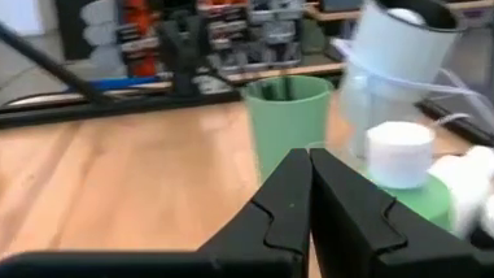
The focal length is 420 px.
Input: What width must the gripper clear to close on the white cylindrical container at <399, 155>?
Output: 0.028 m.
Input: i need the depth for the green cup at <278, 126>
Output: 0.391 m.
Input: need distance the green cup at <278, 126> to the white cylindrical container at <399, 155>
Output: 0.215 m.
